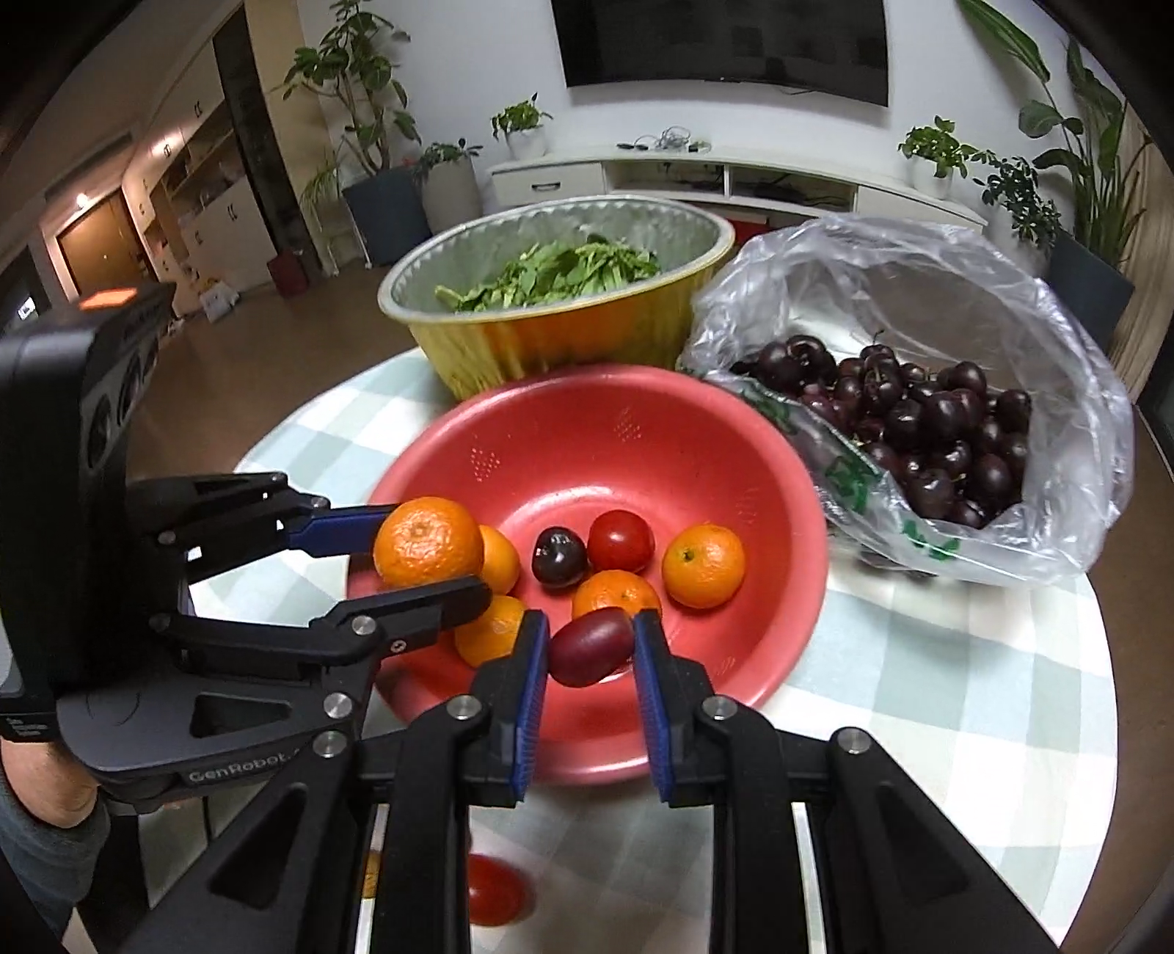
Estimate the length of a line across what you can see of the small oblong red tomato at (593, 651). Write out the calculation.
Actual span ≈ 1.7 cm
Endpoints: (573, 620), (607, 674)
Apparent span = √((607 - 573)² + (674 - 620)²) = 64 px
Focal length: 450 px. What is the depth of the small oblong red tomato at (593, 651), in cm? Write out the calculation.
Depth = focal length × actual span / apparent span = 450 × 1.7 / 64 = 12.0 cm
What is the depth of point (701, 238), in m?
0.280
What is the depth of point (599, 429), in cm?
24.1
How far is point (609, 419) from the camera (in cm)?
23.7
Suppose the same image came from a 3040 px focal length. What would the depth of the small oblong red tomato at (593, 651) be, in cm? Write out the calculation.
Depth = focal length × actual span / apparent span = 3040 × 1.7 / 64 = 80.8 cm
